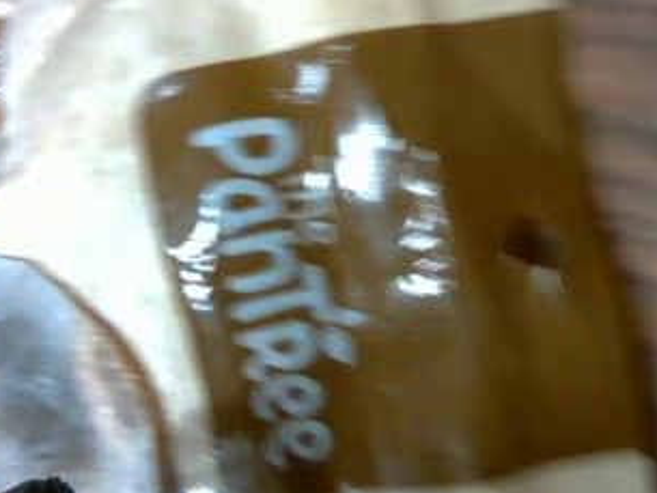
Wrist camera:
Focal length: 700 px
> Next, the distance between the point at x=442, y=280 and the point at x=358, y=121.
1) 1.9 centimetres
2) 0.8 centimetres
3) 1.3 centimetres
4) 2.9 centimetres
4) 2.9 centimetres
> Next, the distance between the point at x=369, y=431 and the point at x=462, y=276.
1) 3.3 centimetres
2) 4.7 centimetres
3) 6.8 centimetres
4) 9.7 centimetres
1) 3.3 centimetres
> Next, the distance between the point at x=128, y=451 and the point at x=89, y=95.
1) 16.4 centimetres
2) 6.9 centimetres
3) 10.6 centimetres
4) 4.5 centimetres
2) 6.9 centimetres
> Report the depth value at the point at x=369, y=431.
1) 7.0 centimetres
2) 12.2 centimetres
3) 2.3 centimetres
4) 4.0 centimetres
2) 12.2 centimetres
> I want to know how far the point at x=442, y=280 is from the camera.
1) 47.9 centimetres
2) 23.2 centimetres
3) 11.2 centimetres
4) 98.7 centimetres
3) 11.2 centimetres
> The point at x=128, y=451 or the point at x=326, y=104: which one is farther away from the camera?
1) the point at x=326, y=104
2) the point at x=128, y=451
2) the point at x=128, y=451
